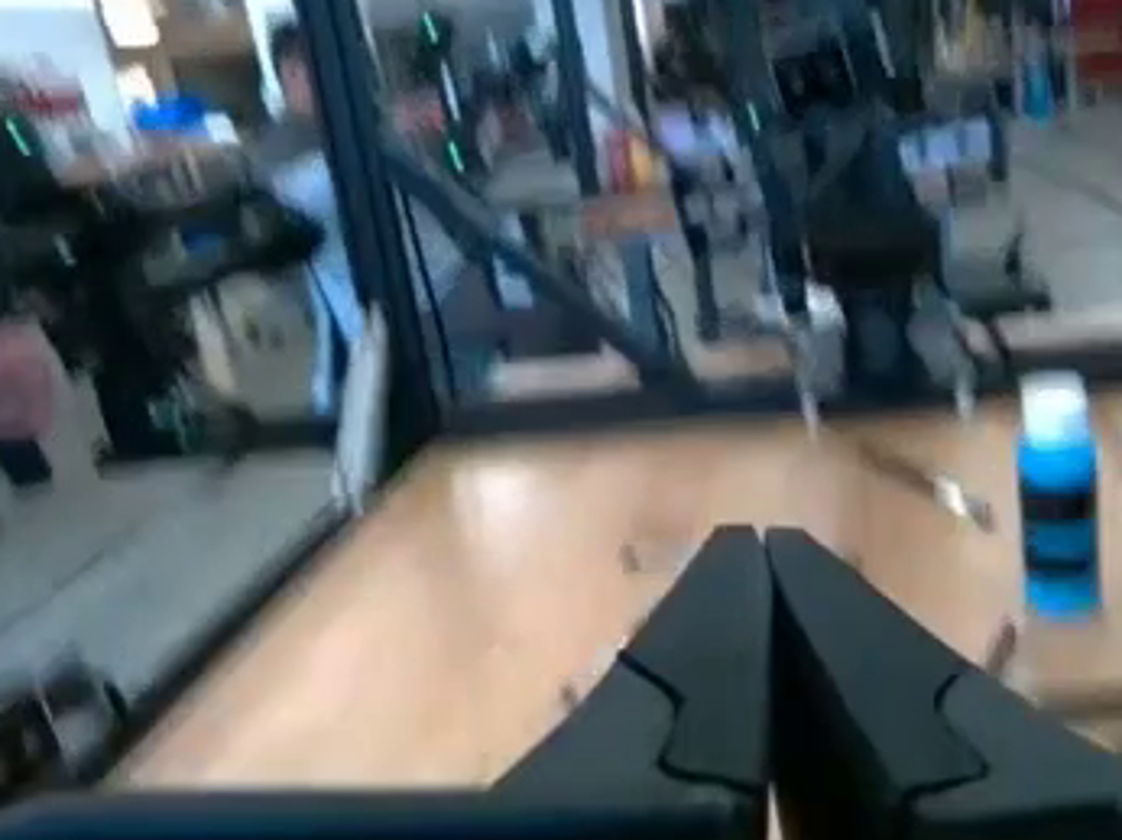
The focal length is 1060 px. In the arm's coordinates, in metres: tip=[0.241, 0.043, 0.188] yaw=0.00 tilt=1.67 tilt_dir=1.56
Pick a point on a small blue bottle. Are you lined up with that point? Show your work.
Small blue bottle: pixel (1058, 494)
Spot straight below the gripper: below the picture
Error right in the picture ≈ 0.135 m
Error up in the picture ≈ 0.324 m
Picture right, in the arm's axes = (cos(yaw), sin(yaw)) = (cos(0.00), sin(0.00)) = (1.000, 0.000)
Picture up, in the arm's axes = (-sin(yaw), cos(yaw)) = (0.000, 1.000)
Move = error right · picture right + error up · picture up = 0.135 · (1.000, 0.000) + 0.324 · (0.000, 1.000) = (0.135, 0.324) m
New position = tip + move = (0.241, 0.043) + (0.135, 0.324) = (0.376, 0.367) m
Length of the move = √(0.135² + 0.324²) = 0.351 m
Lined up (within 0.02 m)? 0.351 ≥ 0.02, so no
